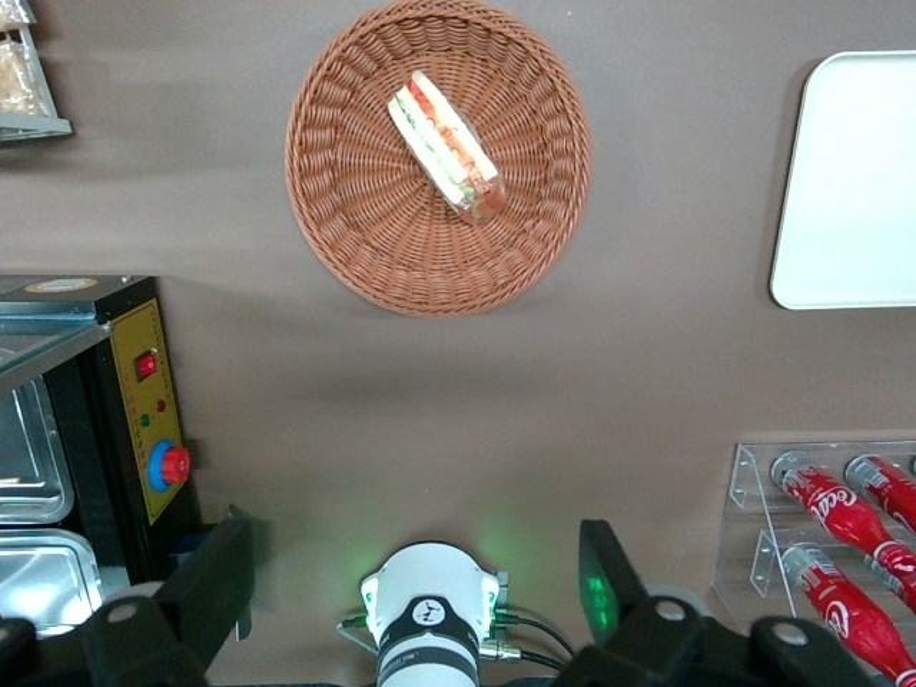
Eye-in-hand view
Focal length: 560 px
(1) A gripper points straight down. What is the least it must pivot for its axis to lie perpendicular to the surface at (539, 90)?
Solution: Roughly 62°.
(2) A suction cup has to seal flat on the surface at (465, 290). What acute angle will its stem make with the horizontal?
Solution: Roughly 38°.
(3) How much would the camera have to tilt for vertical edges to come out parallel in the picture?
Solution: Roughly 70°.
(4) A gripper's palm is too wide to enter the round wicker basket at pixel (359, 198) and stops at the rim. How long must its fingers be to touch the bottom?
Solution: Roughly 1.8 inches.
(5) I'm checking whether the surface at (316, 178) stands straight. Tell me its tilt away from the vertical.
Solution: Roughly 32°.
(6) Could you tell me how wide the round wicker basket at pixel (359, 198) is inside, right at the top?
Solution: Roughly 10.8 inches.
